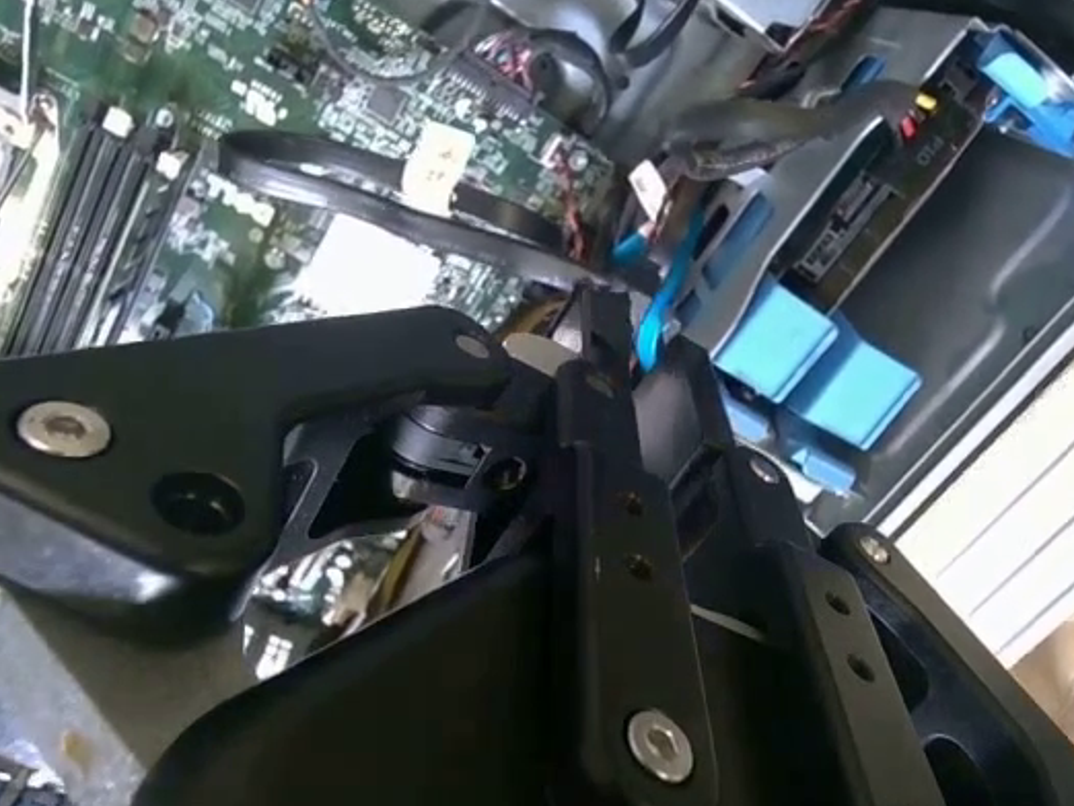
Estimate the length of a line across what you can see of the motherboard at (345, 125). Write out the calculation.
Actual size ≈ 20.0 cm
Opposite edges: (5, 125), (560, 125)
Size in pixels = 560 - 5 = 555 px
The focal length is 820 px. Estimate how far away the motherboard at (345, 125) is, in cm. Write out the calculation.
Depth = focal length × actual size / size in pixels = 820 × 20.0 / 555 = 29.5 cm
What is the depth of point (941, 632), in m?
0.102
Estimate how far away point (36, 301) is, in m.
0.317
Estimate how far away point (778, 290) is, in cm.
20.3
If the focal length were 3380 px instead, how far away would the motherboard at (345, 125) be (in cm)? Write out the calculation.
Depth = focal length × actual size / size in pixels = 3380 × 20.0 / 555 = 121.8 cm
